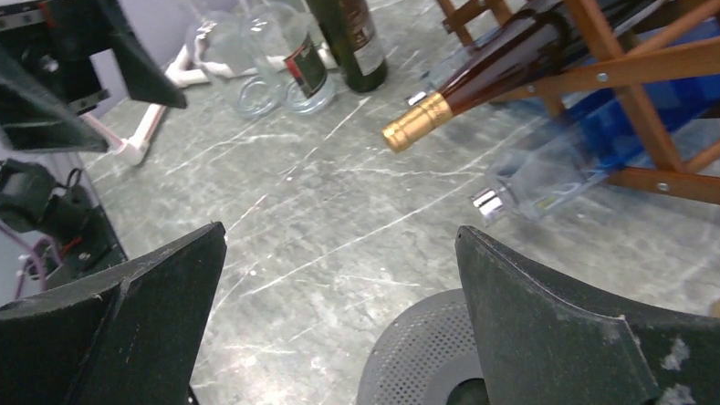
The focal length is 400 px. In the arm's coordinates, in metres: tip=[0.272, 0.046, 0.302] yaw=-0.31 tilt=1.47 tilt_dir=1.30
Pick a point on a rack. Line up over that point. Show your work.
Rack: pixel (649, 62)
Going straight down, the gripper lands at: (434, 351)
Gap right in the image ~ 0.183 m
Gap up in the image ~ 0.152 m
Image right, in the arm's axes = (cos(yaw), sin(yaw)) = (cos(-0.31), sin(-0.31)) = (0.952, -0.305)
Image up, in the arm's axes = (-sin(yaw), cos(yaw)) = (0.305, 0.952)
Move = gap right * image right + gap up * image up = 0.183 * (0.952, -0.305) + 0.152 * (0.305, 0.952) = (0.221, 0.089) m
New position = tip + move = (0.272, 0.046) + (0.221, 0.089) = (0.493, 0.135) m
Length of the move = sqrt(0.221**2 + 0.089**2) = 0.238 m
Already lined up (within 0.02 m)? 0.238 >= 0.02, so no
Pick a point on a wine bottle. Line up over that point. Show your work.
Wine bottle: pixel (536, 45)
Going straight down, the gripper lands at: (434, 351)
Gap right in the image ~ 0.130 m
Gap up in the image ~ 0.227 m
Image right, in the arm's axes = (cos(yaw), sin(yaw)) = (cos(-0.31), sin(-0.31)) = (0.952, -0.305)
Image up, in the arm's axes = (-sin(yaw), cos(yaw)) = (0.305, 0.952)
Move = gap right * image right + gap up * image up = 0.130 * (0.952, -0.305) + 0.227 * (0.305, 0.952) = (0.193, 0.176) m
New position = tip + move = (0.272, 0.046) + (0.193, 0.176) = (0.465, 0.222) m
Length of the move = sqrt(0.193**2 + 0.176**2) = 0.261 m
Already lined up (within 0.02 m)? 0.261 >= 0.02, so no
